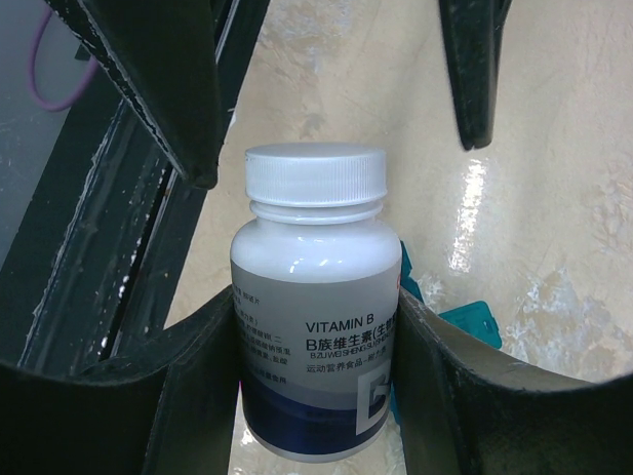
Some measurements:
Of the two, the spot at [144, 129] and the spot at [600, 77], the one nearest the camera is the spot at [600, 77].
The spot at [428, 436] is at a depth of 9.3 cm.
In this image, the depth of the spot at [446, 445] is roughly 8.0 cm.
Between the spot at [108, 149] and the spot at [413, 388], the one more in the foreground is the spot at [413, 388].
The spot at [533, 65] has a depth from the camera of 31.1 cm.
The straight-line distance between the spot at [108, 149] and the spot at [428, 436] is 34.8 cm.
